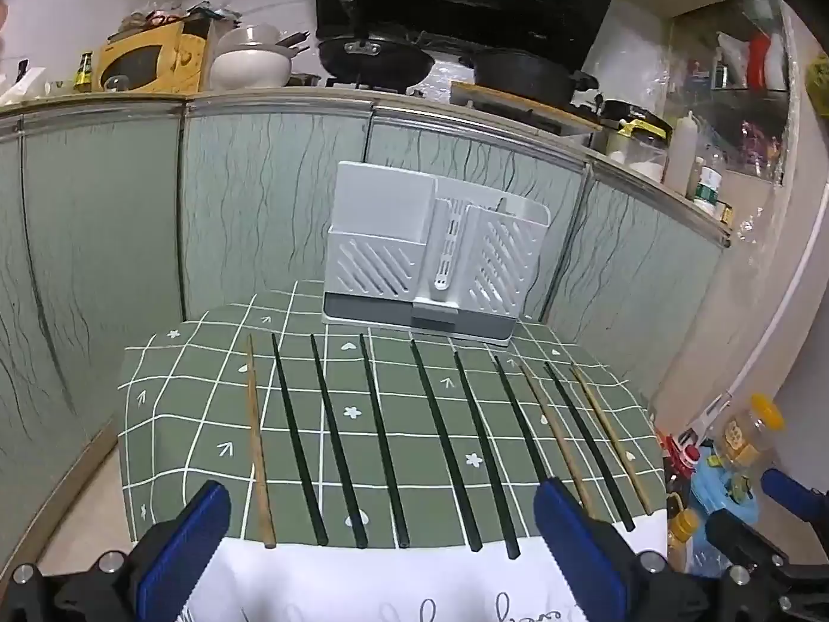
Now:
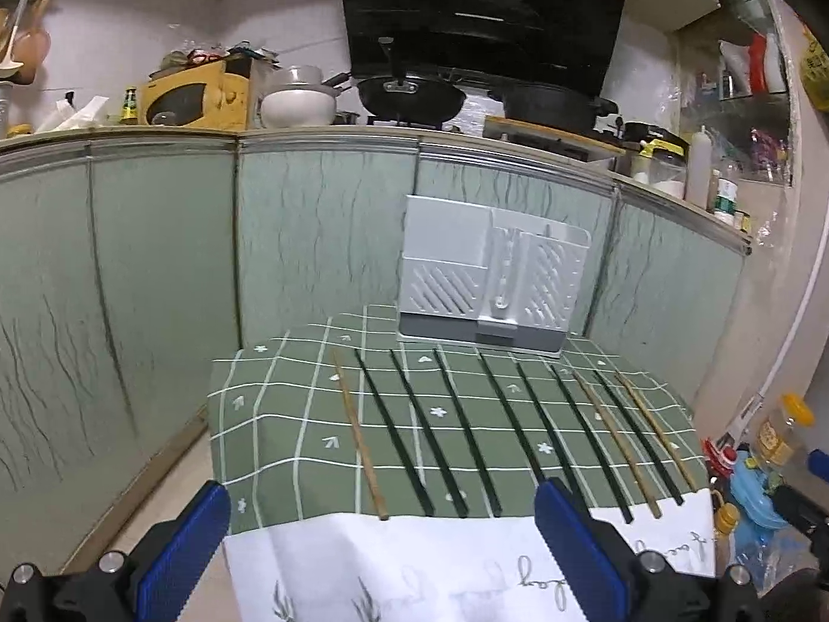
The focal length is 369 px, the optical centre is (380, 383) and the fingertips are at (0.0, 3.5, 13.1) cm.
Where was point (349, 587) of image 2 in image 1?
[236, 619]
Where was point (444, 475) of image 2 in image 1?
[346, 494]
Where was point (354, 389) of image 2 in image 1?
[263, 383]
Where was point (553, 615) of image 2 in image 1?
out of view
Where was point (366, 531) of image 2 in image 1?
[250, 560]
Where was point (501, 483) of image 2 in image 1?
[412, 505]
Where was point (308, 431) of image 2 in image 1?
[203, 435]
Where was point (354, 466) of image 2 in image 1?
[247, 479]
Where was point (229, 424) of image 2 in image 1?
[131, 422]
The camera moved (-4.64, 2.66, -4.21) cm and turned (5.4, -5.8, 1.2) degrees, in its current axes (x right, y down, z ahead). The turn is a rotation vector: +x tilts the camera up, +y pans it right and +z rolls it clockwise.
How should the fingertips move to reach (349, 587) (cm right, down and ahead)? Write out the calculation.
Same point in image 1: (236, 619)
Lens distortion: too large to triangulate
Estimated depth ≈ 21.2 cm
Right of the camera ≈ -2.0 cm
Down from the camera ≈ 13.2 cm
Offset = (right, down, depth) - fingertips = (-2.0, 13.2, 21.2) - (0.0, 3.5, 13.1) = (-2.0, 9.7, 8.1) cm
Between the fingers? no
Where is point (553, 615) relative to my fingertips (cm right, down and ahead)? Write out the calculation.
Same point in image 1: out of view, so can't triangulate
Estimated depth ≈ 17.3 cm
Right of the camera ≈ 10.5 cm
Down from the camera ≈ 14.1 cm
Offset = (right, down, depth) - fingertips = (10.5, 14.1, 17.3) - (0.0, 3.5, 13.1) = (10.5, 10.6, 4.2) cm
Between the fingers? no
